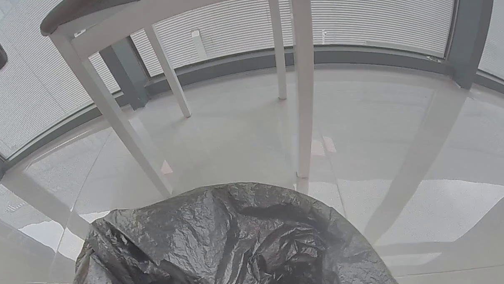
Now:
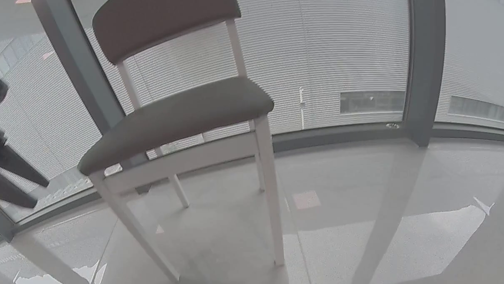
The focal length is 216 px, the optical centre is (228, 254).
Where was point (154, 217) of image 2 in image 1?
[149, 131]
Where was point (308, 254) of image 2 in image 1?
[340, 169]
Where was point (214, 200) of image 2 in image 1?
[222, 109]
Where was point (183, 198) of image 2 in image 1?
[184, 106]
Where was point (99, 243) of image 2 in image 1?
[85, 164]
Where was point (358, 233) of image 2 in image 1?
[400, 153]
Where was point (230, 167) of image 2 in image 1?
[243, 78]
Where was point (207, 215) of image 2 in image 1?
[212, 124]
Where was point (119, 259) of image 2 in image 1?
[104, 178]
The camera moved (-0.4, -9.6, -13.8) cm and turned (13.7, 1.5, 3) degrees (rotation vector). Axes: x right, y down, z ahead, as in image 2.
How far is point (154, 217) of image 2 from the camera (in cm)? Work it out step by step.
In image 1: (149, 131)
Lens distortion: too large to triangulate
Depth by eye ~ 90.8 cm
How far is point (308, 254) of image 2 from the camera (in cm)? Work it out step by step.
In image 1: (340, 169)
Lens distortion: too large to triangulate
Depth by eye ~ 61.5 cm
